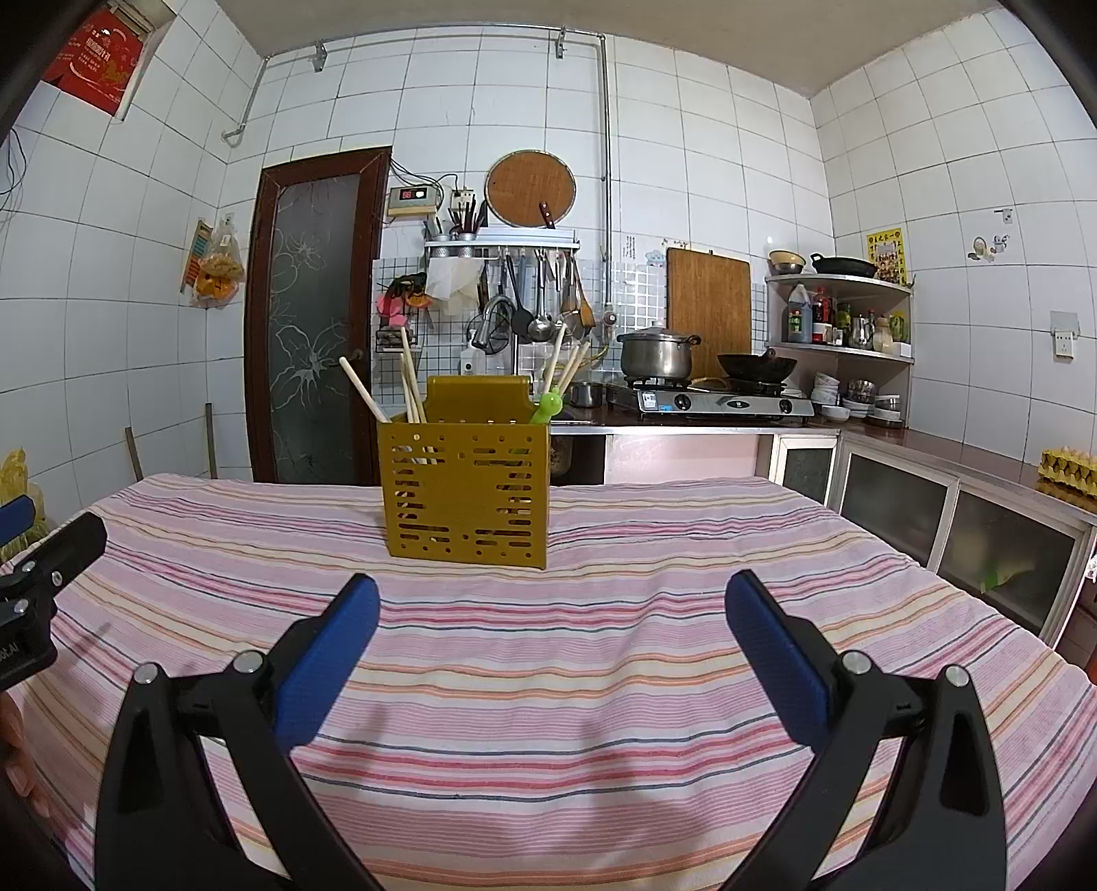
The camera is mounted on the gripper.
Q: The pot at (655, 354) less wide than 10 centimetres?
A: no
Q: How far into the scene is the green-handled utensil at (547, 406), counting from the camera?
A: 34.2 centimetres
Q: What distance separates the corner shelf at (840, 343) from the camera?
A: 148.9 centimetres
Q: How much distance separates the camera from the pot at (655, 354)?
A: 130.8 centimetres
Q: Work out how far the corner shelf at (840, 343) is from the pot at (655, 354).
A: 96.2 centimetres
